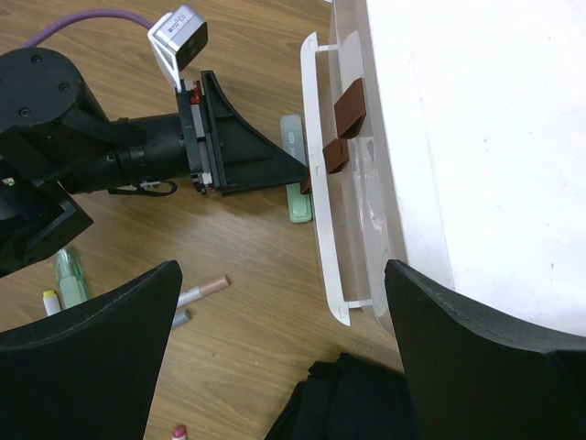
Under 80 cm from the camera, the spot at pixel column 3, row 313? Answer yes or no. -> Yes
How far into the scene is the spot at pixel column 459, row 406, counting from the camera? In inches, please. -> 3.2 in
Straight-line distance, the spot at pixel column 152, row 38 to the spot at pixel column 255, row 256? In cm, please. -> 22.5 cm
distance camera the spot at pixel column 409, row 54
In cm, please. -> 14.9 cm
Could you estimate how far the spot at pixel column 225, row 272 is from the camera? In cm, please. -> 38.8 cm
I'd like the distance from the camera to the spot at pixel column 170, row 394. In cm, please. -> 37.4 cm
